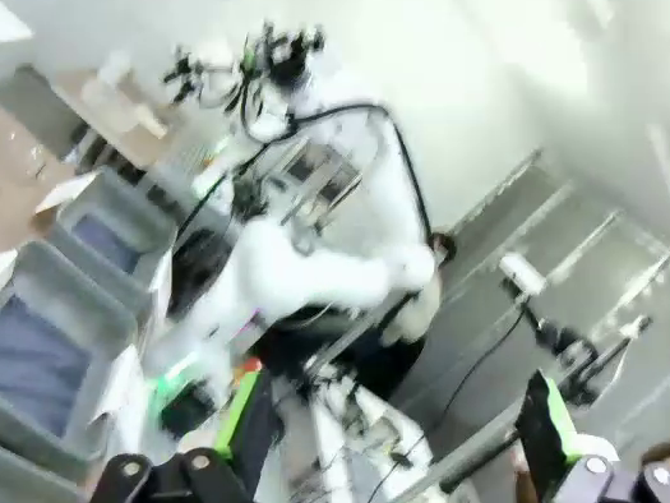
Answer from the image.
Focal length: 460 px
### What's the depth to the spot at x=480, y=234 in meters? Roughly is fine. Leave out the unit.
3.4

### Of the spot at x=646, y=290 and the spot at x=209, y=472, which has the smaller depth?
spot at x=209, y=472

### Checking: how far is the spot at x=7, y=60 from my camera right now in meters? Roughly is fine. Leave out the unit.
2.4

### Which is farther out, the spot at x=162, y=129 or the spot at x=26, y=222?
spot at x=162, y=129

### Report the depth value at the spot at x=181, y=323. [meters] Roughly is fine. Leave out the unit.
1.0

### How far is it from the spot at x=26, y=222 over to the spot at x=162, y=129 in meters? Roughly is fine. Leave out the unit.
1.5

